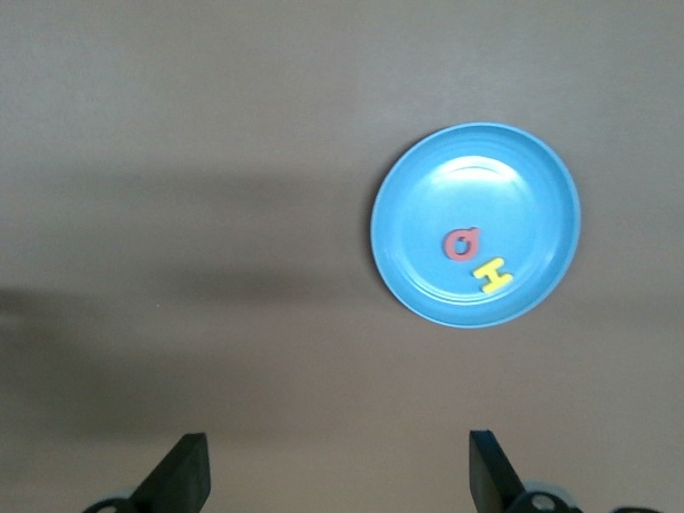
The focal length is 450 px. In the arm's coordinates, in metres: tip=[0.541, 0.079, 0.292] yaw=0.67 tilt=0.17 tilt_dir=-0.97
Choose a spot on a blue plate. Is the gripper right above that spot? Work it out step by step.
Blue plate: pixel (477, 212)
Spot straight below the gripper: (358, 253)
Offset right in the image ~ 0.116 m
Offset up in the image ~ 0.041 m
Image right, in the arm's axes = (cos(yaw), sin(yaw)) = (cos(0.67), sin(0.67)) = (0.784, 0.621)
Image up, in the arm's axes = (-sin(yaw), cos(yaw)) = (-0.621, 0.784)
Move = offset right * image right + offset up * image up = 0.116 * (0.784, 0.621) + 0.041 * (-0.621, 0.784) = (0.065, 0.104) m
New position = tip + move = (0.541, 0.079) + (0.065, 0.104) = (0.606, 0.183) m
Distance to move = sqrt(0.065**2 + 0.104**2) = 0.123 m
Lined up (within 0.02 m)? 0.123 >= 0.02, so no
